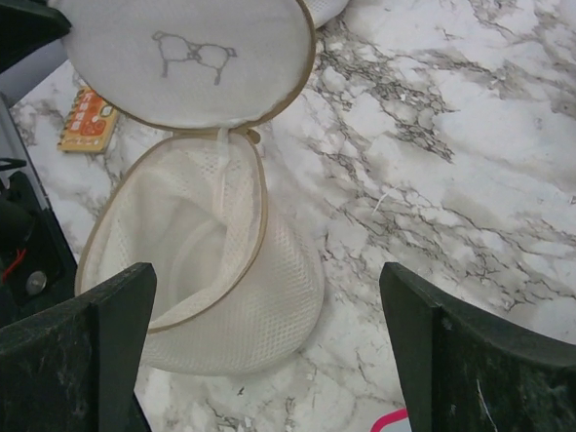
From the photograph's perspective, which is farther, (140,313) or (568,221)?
(568,221)

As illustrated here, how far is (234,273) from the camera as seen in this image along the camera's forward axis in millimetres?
319

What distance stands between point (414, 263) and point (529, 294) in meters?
0.091

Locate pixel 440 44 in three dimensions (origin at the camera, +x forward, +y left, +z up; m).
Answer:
(0.449, -0.162, 0.182)

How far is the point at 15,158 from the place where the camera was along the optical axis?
2.002 ft

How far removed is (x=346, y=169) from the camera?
1.405 ft

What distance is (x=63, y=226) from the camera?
526 millimetres

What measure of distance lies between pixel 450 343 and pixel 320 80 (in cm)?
43.4

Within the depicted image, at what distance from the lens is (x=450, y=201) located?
38.1cm

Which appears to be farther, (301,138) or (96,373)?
(301,138)

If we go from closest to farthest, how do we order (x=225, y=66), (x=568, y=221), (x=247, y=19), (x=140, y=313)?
(x=140, y=313) < (x=247, y=19) < (x=225, y=66) < (x=568, y=221)

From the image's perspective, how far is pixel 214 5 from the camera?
0.828 feet

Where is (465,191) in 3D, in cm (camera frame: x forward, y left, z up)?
(38.0, -16.0, 2.2)

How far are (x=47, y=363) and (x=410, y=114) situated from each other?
16.10 inches

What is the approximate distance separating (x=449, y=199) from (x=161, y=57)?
0.268 metres

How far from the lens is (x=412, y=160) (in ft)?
1.338

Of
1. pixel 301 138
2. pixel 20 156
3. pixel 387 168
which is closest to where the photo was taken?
pixel 387 168

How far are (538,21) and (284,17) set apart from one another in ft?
1.022

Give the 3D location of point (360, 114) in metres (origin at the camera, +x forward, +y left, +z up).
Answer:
(0.447, -0.076, 0.107)

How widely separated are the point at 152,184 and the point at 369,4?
1.134ft

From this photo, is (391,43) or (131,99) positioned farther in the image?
(391,43)

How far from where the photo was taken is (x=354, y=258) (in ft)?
1.278

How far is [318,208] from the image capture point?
0.421m
